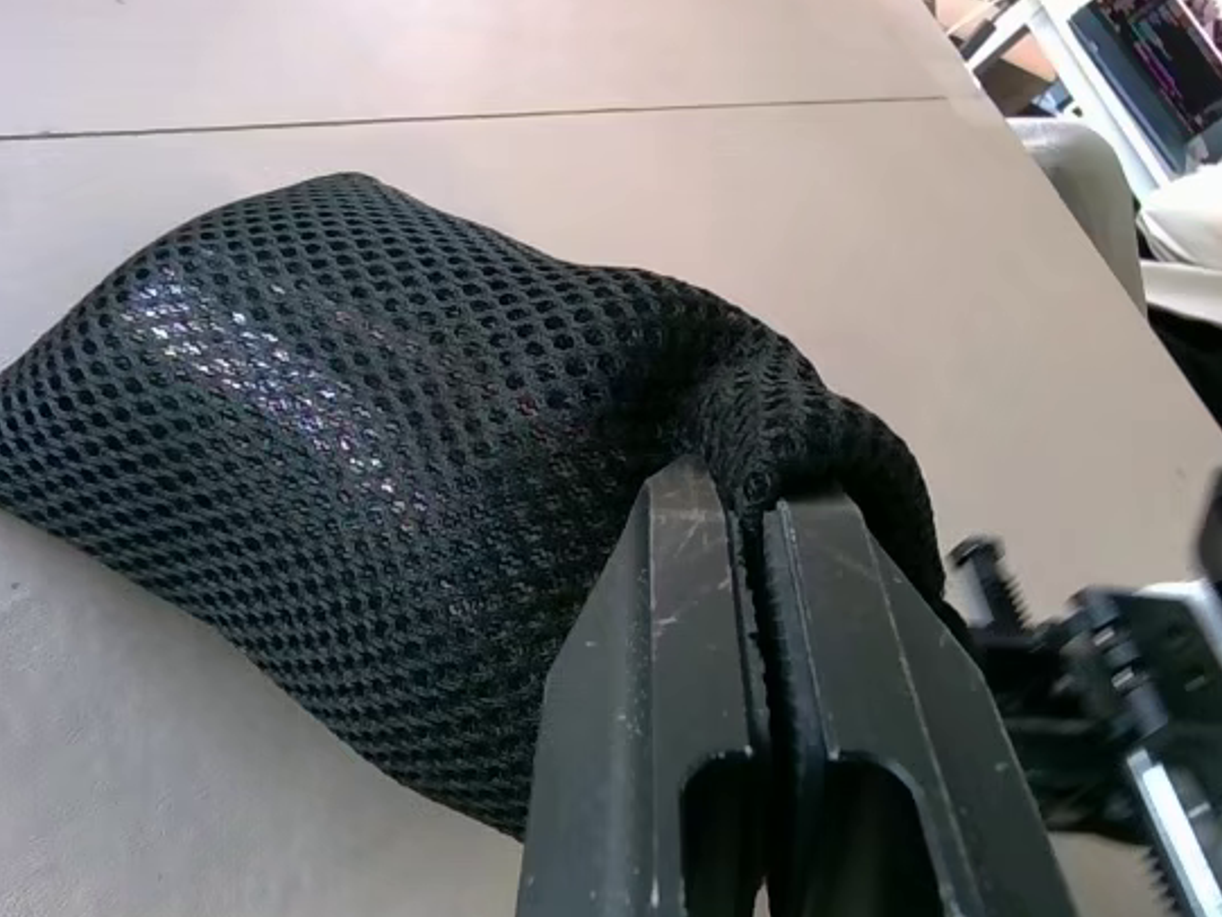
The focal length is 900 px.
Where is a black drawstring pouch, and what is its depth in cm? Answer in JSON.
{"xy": [355, 491], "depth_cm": 12.0}
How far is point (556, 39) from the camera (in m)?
0.331
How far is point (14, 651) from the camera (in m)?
0.146
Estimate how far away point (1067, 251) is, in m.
0.611
